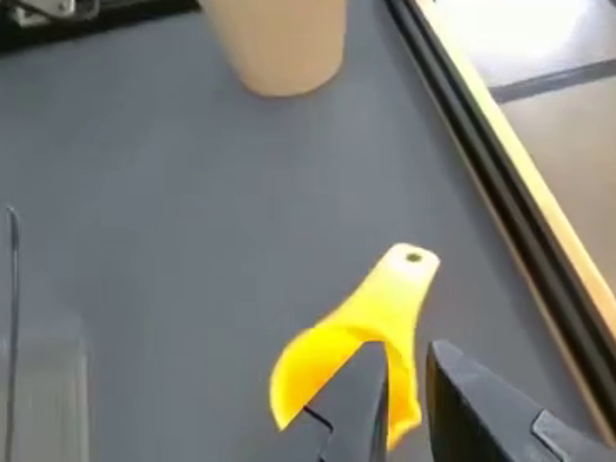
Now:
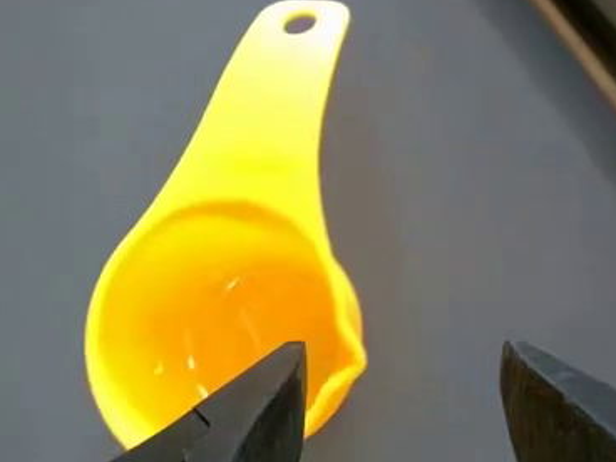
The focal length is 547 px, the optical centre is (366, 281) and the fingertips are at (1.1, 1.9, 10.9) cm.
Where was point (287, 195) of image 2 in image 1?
[393, 331]
